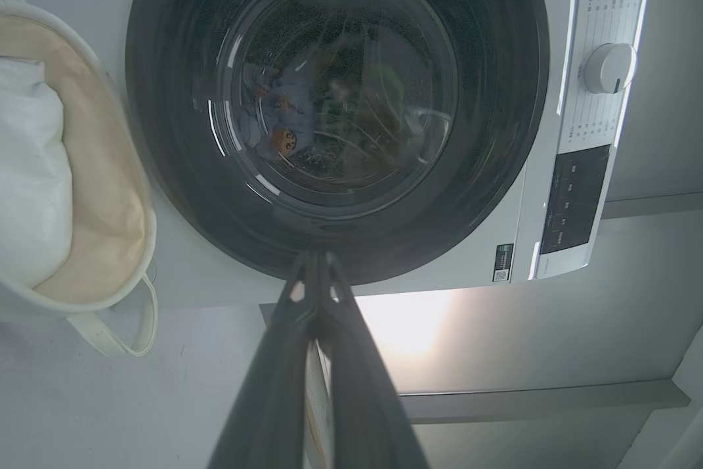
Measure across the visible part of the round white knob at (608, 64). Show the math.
Real span ~ 6.5 cm
Edges: (608, 43), (608, 93)
Span in the image = 93 - 43 = 50 px
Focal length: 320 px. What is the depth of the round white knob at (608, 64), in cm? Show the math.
Distance = focal length * real span / span in the image = 320 * 6.5 / 50 = 41.6 cm
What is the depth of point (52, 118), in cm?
41.6
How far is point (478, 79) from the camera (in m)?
0.389
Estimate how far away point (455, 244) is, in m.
0.438
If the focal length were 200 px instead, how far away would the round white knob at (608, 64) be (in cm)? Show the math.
Distance = focal length * real span / span in the image = 200 * 6.5 / 50 = 26.0 cm
